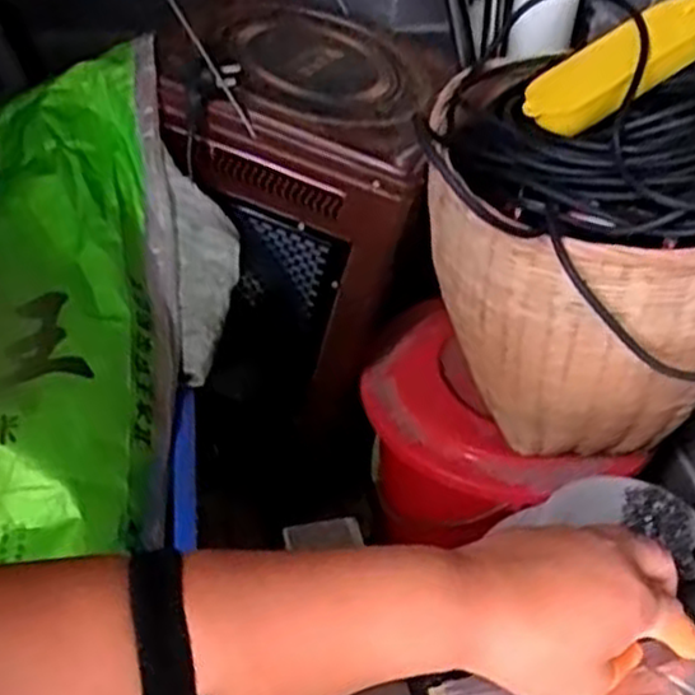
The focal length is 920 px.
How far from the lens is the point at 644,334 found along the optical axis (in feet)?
2.347

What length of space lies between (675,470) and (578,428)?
234 mm

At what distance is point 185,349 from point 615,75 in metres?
0.415

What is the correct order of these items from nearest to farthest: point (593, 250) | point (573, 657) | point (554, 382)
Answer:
point (573, 657)
point (593, 250)
point (554, 382)

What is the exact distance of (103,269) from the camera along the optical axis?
75.3 cm

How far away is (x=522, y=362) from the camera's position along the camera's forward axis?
2.554ft

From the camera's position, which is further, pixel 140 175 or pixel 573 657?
pixel 140 175

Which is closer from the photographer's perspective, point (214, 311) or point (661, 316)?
point (661, 316)

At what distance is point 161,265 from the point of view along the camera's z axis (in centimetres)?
80.1

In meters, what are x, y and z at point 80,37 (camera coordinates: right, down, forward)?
(-0.293, -0.338, 1.052)

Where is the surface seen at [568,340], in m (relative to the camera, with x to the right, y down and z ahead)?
(0.177, -0.004, 0.738)

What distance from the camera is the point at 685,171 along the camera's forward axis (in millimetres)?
707

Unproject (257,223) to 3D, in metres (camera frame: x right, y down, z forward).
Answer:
(-0.086, -0.116, 0.897)

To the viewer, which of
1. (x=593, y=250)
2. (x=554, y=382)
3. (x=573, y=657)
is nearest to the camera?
(x=573, y=657)

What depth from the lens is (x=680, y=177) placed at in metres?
0.706

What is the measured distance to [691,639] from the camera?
1.419 ft

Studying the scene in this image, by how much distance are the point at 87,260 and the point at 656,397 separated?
1.598 ft

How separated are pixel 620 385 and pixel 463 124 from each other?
0.875ft

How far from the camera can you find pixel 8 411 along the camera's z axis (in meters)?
0.647

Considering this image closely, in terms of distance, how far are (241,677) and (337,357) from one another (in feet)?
2.224

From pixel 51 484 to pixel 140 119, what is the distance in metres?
0.350

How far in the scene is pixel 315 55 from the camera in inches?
36.73

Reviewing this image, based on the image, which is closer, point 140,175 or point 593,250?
point 593,250
